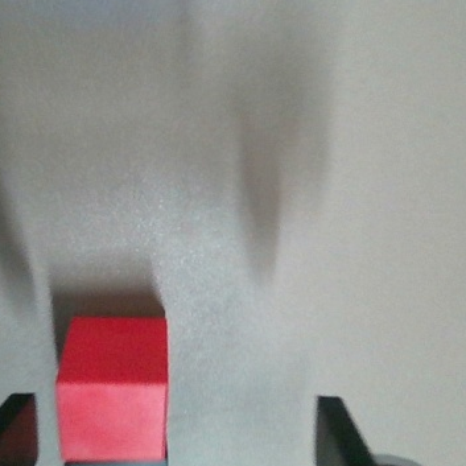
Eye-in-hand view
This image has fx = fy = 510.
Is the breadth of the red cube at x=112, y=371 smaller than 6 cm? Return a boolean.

true

